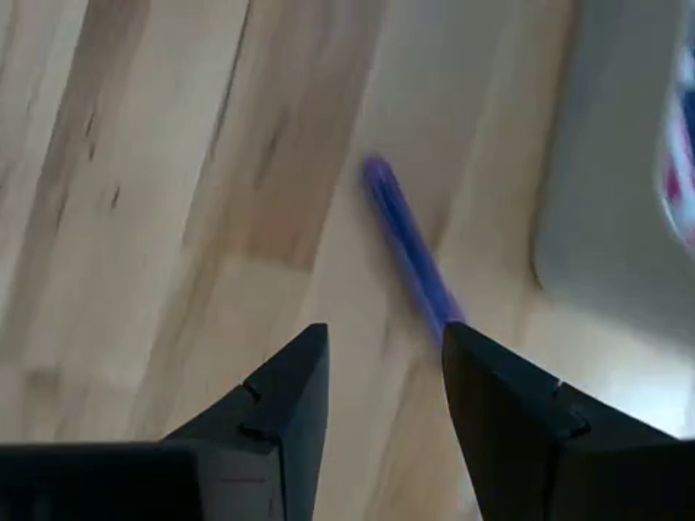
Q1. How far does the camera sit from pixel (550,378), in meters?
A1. 0.076m.

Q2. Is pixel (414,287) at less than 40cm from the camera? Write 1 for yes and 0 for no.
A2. 1

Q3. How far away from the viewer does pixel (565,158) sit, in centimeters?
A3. 16.7cm.

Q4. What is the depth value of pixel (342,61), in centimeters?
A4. 15.8cm.

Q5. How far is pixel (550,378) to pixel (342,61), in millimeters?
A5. 123mm.

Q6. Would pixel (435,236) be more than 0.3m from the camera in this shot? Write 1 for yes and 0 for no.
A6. 0

